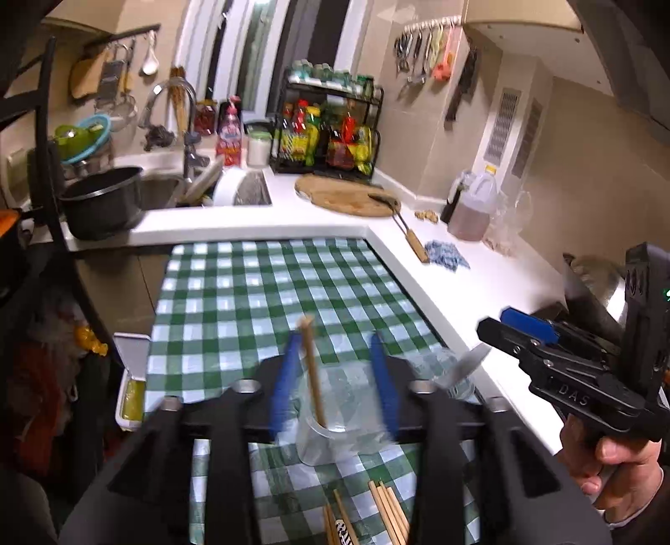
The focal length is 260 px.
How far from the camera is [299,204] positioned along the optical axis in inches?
27.11

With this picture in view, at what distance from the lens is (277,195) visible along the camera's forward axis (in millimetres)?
720

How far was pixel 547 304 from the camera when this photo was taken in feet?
1.75

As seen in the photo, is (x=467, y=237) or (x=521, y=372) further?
(x=467, y=237)

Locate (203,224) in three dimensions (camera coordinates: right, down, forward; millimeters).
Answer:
(-297, -107, 517)

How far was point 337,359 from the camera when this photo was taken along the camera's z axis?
14.67 inches

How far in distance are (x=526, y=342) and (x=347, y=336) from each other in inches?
12.32

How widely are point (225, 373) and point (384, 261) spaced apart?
0.42 meters

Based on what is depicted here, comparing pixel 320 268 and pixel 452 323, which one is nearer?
pixel 452 323

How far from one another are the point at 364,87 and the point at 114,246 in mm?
1017

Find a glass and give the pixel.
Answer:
(331, 436)

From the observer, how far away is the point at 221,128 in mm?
806

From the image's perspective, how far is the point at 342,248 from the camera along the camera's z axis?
64.1cm

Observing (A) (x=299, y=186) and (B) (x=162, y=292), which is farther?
(A) (x=299, y=186)

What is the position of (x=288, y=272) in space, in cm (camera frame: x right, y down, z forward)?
(-9.7, -0.1, 52.1)

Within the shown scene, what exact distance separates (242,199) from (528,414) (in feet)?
2.57

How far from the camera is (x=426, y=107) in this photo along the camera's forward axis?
0.68 m

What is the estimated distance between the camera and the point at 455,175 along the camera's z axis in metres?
0.79
